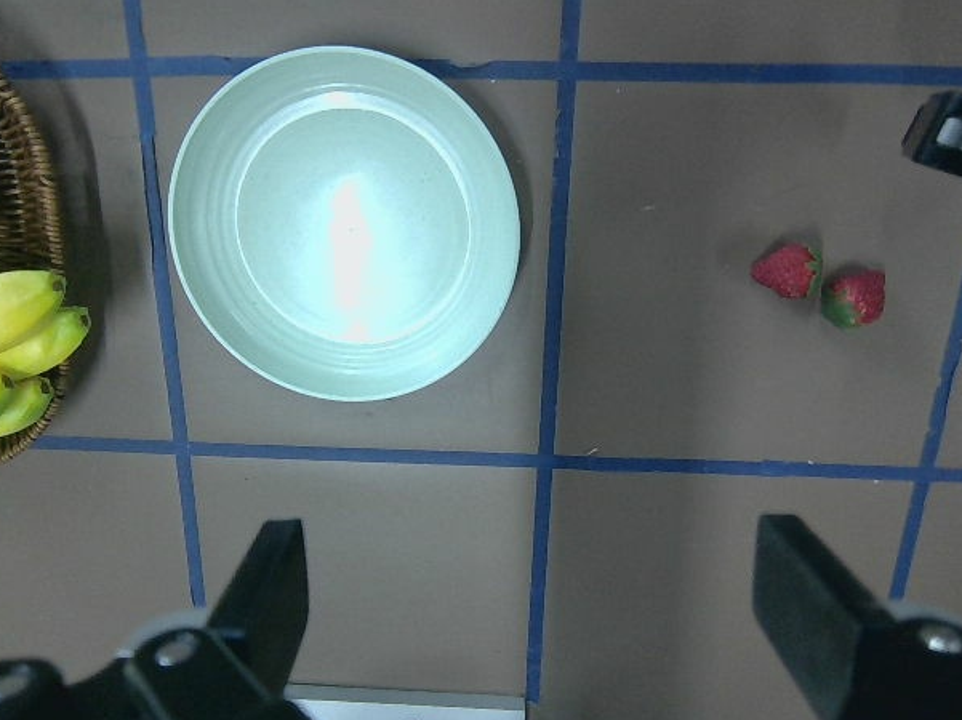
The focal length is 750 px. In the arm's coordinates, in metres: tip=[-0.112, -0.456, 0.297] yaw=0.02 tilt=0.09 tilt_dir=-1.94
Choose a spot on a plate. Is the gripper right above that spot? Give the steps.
Plate: pixel (343, 215)
Spot straight below the gripper: (523, 269)
Gap right in the picture: about -0.103 m
Gap up in the picture: about 0.035 m
Picture right, in the arm's axes = (cos(yaw), sin(yaw)) = (cos(0.02), sin(0.02)) = (1.000, 0.020)
Picture up, in the arm's axes = (-sin(yaw), cos(yaw)) = (-0.020, 1.000)
Move = gap right * picture right + gap up * picture up = -0.103 * (1.000, 0.020) + 0.035 * (-0.020, 1.000) = (-0.104, 0.033) m
Goal = tip + move = (-0.112, -0.456) + (-0.104, 0.033) = (-0.216, -0.423) m
Length of the move = sqrt((-0.104)^2 + 0.033^2) = 0.109 m
Lined up (within 0.02 m)? 0.109 >= 0.02, so no
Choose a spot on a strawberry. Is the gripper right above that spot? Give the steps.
Strawberry: pixel (791, 271)
Spot straight below the gripper: (523, 269)
Gap right in the picture: about 0.145 m
Gap up in the picture: about 0.002 m
Picture right, in the arm's axes = (cos(yaw), sin(yaw)) = (cos(0.02), sin(0.02)) = (1.000, 0.020)
Picture up, in the arm's axes = (-sin(yaw), cos(yaw)) = (-0.020, 1.000)
Move = gap right * picture right + gap up * picture up = 0.145 * (1.000, 0.020) + 0.002 * (-0.020, 1.000) = (0.145, 0.005) m
Goal = tip + move = (-0.112, -0.456) + (0.145, 0.005) = (0.033, -0.451) m
Length of the move = sqrt(0.145^2 + 0.005^2) = 0.145 m
Lined up (within 0.02 m)? 0.145 >= 0.02, so no
